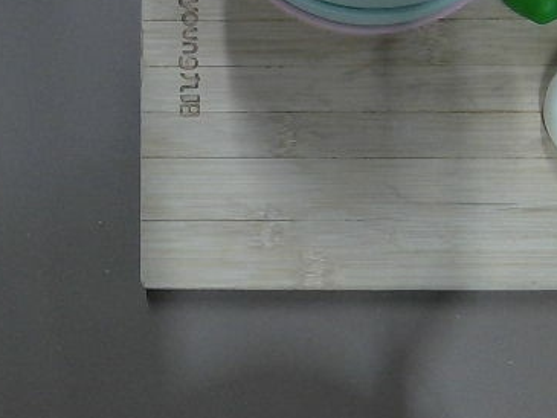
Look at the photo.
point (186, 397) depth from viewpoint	36 cm
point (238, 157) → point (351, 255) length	7 cm
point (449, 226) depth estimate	35 cm
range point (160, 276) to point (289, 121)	10 cm
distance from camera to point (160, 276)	35 cm
